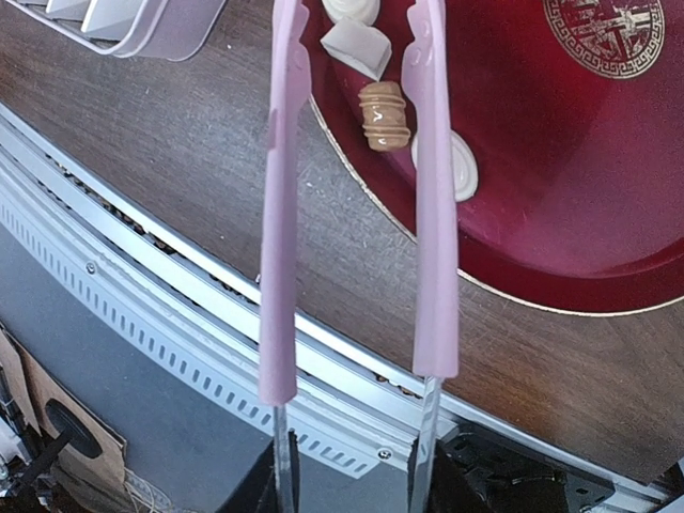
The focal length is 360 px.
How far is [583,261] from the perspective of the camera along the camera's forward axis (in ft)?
0.546

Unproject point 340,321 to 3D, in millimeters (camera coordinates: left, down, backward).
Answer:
(4, 40, -216)

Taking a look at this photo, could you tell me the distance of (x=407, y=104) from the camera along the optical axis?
157 millimetres

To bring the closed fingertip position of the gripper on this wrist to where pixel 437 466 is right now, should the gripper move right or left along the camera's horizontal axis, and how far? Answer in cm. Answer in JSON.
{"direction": "right", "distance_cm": 1.9}

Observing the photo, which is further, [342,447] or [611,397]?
[342,447]

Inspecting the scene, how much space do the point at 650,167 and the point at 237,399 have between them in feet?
1.039

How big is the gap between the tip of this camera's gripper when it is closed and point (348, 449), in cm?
19.5

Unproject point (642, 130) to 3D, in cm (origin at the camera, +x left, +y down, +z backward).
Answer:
(-14.9, -6.2, -13.3)

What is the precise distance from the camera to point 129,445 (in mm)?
360

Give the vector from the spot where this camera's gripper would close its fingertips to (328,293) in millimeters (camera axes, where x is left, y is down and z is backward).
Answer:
(12, -32, -118)

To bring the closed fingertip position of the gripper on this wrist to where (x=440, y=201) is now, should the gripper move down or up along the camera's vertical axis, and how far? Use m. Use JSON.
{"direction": "up", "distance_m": 0.065}

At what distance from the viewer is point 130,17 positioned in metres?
0.144

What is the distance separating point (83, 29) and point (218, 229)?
14.1 centimetres

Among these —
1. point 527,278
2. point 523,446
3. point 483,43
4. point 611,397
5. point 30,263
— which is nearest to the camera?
point 483,43

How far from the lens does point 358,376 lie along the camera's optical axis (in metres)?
0.230

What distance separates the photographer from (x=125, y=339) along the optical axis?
0.886ft

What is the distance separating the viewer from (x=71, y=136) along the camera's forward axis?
21.0 centimetres

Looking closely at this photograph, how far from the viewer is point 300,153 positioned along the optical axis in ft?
0.596

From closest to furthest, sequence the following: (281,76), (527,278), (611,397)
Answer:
(281,76) < (527,278) < (611,397)

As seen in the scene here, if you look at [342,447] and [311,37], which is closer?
[311,37]

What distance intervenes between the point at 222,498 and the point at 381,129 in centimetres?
43.9

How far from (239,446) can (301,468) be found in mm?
60

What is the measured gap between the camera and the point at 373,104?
148 millimetres

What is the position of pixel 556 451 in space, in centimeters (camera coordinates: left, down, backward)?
(-16.6, 15.6, -22.5)

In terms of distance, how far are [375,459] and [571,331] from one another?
0.177 m

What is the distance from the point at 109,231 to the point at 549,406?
34.1 cm

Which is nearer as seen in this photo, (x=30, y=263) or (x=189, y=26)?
(x=189, y=26)
